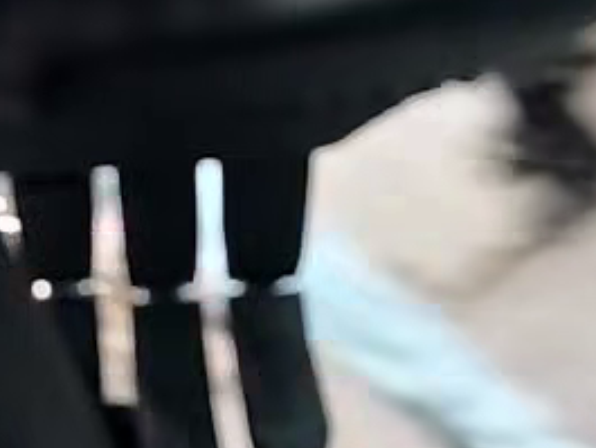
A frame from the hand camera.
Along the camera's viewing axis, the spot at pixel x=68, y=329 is 11.1cm out.
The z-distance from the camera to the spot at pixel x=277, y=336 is 12.6cm.
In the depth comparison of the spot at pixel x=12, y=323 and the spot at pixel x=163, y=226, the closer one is the spot at pixel x=12, y=323.
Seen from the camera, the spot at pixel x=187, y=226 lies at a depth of 11.9cm.
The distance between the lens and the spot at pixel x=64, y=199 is 11.1cm.
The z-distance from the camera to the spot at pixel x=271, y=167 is 11.1cm.
